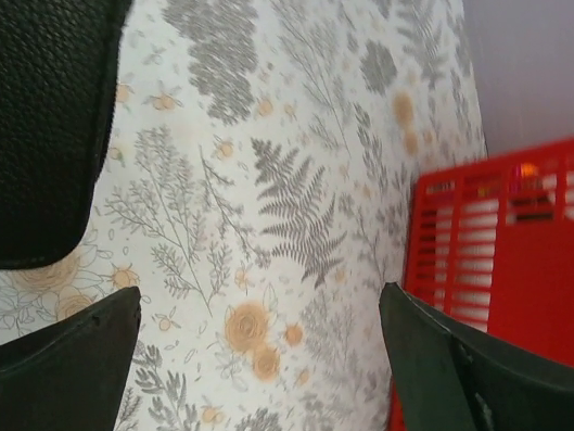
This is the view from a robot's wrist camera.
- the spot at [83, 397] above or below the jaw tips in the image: Below
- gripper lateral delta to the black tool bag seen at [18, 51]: Left by 5.9 cm
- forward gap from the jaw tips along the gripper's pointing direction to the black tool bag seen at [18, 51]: 2.1 cm
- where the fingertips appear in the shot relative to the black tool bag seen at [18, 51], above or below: Below
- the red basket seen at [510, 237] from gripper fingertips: 34.5 cm
